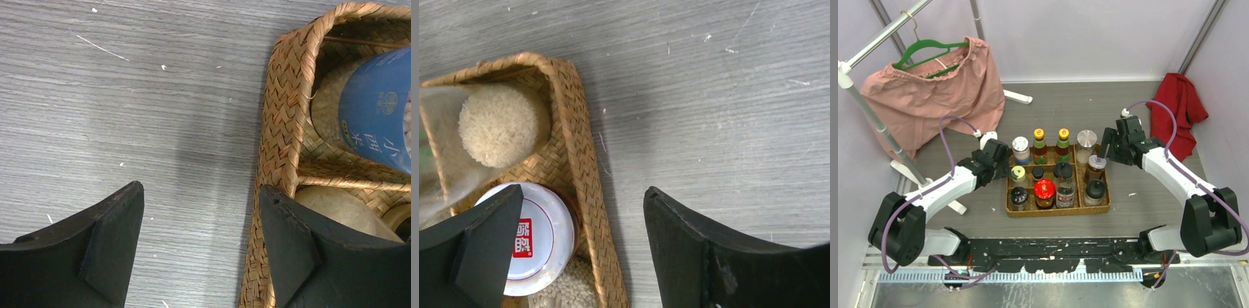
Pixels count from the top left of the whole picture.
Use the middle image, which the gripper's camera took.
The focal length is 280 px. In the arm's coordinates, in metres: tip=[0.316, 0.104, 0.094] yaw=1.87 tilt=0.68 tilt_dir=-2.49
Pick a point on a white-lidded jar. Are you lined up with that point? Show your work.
White-lidded jar: pixel (539, 237)
Spot straight below the gripper: (609, 155)
Offset right in the image ≈ -0.026 m
Offset up in the image ≈ -0.032 m
Image right, in the arm's axes = (cos(yaw), sin(yaw)) = (cos(1.87), sin(1.87)) = (-0.295, 0.956)
Image up, in the arm's axes = (-sin(yaw), cos(yaw)) = (-0.956, -0.295)
Move = offset right × image right + offset up × image up = -0.026 × (-0.295, 0.956) + (-0.032) × (-0.956, -0.295) = (0.038, -0.015) m
Target = tip + move = (0.316, 0.104) + (0.038, -0.015) = (0.354, 0.089) m
Length of the move = √(0.038² + (-0.015)²) = 0.041 m
Lined up (within 0.02 m)? 0.041 ≥ 0.02, so no
